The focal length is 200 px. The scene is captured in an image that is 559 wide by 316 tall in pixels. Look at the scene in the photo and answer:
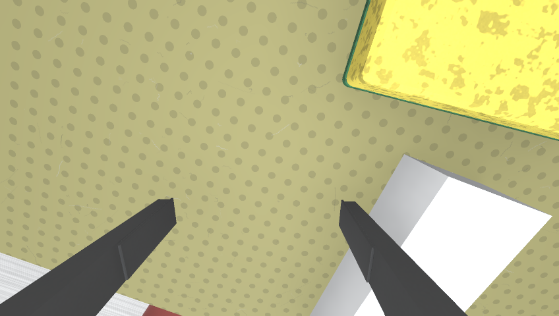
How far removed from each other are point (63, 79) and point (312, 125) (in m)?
0.12

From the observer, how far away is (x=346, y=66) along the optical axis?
0.290 feet

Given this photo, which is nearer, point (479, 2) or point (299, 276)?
point (479, 2)

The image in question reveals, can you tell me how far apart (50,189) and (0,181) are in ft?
0.09

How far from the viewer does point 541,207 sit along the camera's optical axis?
0.11 meters

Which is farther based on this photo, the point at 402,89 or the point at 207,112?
the point at 207,112

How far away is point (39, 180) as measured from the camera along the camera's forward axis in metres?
0.11

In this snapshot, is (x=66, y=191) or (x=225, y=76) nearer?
(x=225, y=76)

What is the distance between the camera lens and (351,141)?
10.0 cm

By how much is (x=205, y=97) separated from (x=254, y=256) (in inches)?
3.73

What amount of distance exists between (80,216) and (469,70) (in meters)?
0.20

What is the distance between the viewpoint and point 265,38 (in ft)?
0.29

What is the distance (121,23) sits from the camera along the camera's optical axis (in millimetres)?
89

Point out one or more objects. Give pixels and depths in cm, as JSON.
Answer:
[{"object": "block", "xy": [438, 236], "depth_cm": 8.1}, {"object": "sponge", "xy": [463, 58], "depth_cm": 6.2}]

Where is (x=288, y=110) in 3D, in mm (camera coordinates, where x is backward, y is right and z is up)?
(-97, 4, 23)

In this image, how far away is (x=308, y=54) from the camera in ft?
0.29

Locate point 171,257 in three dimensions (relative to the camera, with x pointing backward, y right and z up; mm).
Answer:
(-126, -67, -62)

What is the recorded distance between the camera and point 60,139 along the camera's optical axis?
0.347 ft
